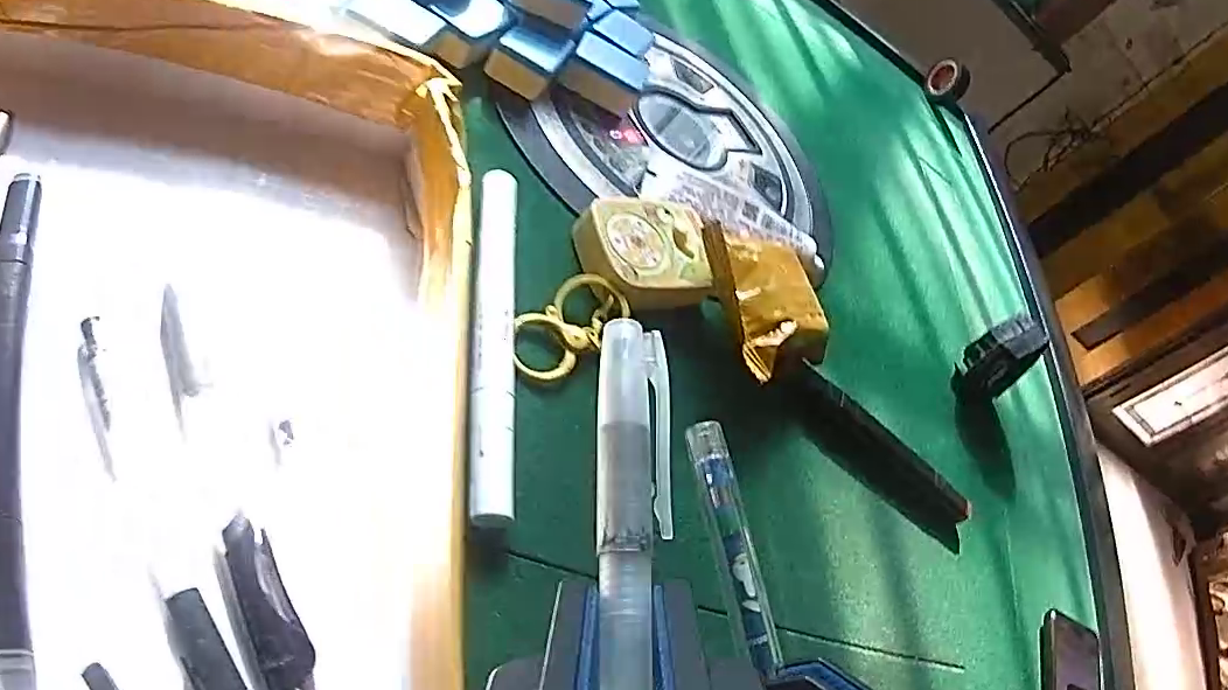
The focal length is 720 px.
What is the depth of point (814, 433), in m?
0.334
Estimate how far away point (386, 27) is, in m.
0.271
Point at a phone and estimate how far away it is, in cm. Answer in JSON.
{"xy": [1067, 647], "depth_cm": 37.5}
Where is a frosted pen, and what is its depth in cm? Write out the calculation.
Pixel: (749, 615)
Edges: (701, 423), (765, 675)
Size in the image = sqrt((765 - 701)^2 + (675 - 423)^2) = 260 px
Actual size: about 5.7 cm
Distance = focal length * actual size / size in the image = 720 * 5.7 / 260 = 15.8 cm
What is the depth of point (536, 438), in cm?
25.0
